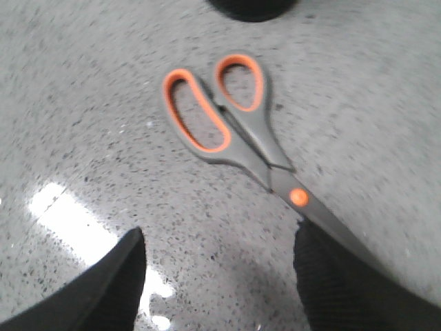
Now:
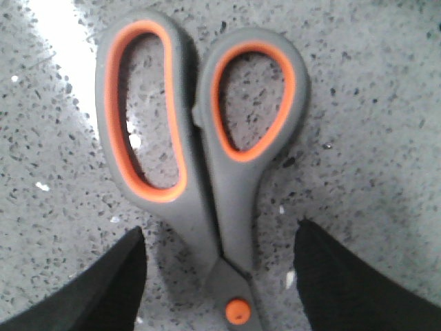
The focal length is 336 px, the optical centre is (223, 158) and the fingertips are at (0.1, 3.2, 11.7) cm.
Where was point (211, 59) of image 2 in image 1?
[212, 73]
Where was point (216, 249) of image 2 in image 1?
[263, 162]
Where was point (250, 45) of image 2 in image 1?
[227, 58]
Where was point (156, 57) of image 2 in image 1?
[185, 91]
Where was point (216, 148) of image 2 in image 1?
[234, 110]
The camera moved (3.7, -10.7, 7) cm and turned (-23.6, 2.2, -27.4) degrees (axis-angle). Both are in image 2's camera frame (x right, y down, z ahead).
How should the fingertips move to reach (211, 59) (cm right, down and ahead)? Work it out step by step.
In image 1: (212, 73)
Lens distortion: small
With the camera's turn undone = (212, 73) rotated by (23.6, -2.2, 27.4) degrees = (283, -94)
Shift in y = -94 - 59 = -153 px
Pixels from centre = -94 - 158 = -252 px
Depth = (focal length · move down - pixels from centre · move ahead) / shift = (336 · (-10.7) - (-252) · 7) / (-153) = (-3595.2 - (-1764)) / (-153) = -1831.2 / (-153) = 12.0 cm
Right of the camera = (x - centre x) · depth / focal length = (211 - 223) · 12.0 / 336 = -0.4 cm
Down from the camera = (y - centre y) · depth / focal length = (59 - 158) · 12.0 / 336 = -3.5 cm
Offset = (right, down, depth) - fingertips = (-0.4, -3.5, 12.0) - (0.1, 3.2, 11.7) = (-0.5, -6.7, 0.3) cm
Between the fingers? no
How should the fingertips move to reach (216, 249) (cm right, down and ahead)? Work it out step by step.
In image 1: (263, 162)
Lens distortion: small
With the camera's turn undone = (263, 162) rotated by (23.6, -2.2, 27.4) degrees = (280, 39)
Shift in y = 39 - 249 = -210 px
Pixels from centre = 39 - 158 = -119 px
Depth = (focal length · move down - pixels from centre · move ahead) / shift = (336 · (-10.7) - (-119) · 7) / (-210) = (-3595.2 - (-833)) / (-210) = -2762.2 / (-210) = 13.2 cm
Right of the camera = (x - centre x) · depth / focal length = (216 - 223) · 13.2 / 336 = -0.3 cm
Down from the camera = (y - centre y) · depth / focal length = (249 - 158) · 13.2 / 336 = 3.6 cm
Offset = (right, down, depth) - fingertips = (-0.3, 3.6, 13.2) - (0.1, 3.2, 11.7) = (-0.4, 0.4, 1.5) cm
Between the fingers? maybe
